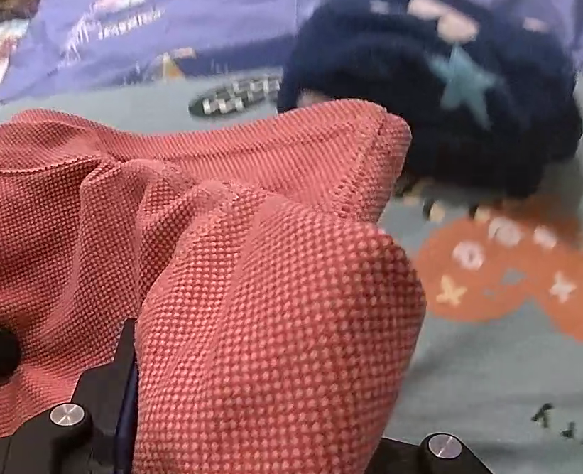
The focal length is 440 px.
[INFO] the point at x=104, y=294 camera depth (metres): 0.123
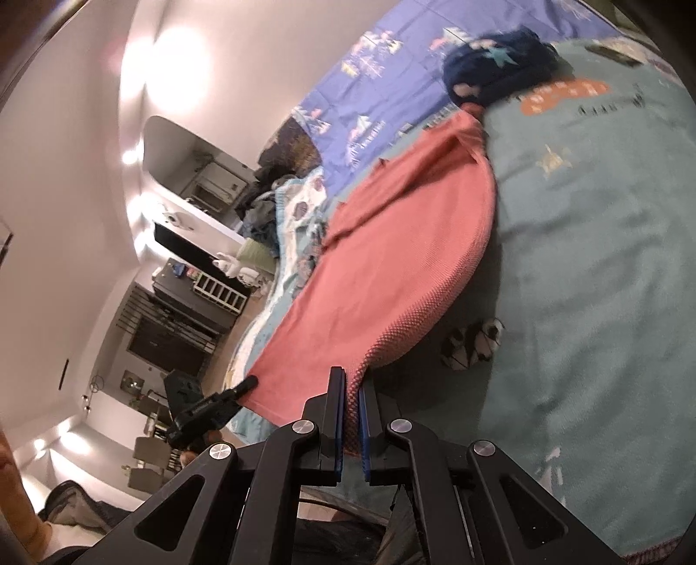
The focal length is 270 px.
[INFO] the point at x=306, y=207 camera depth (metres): 1.250
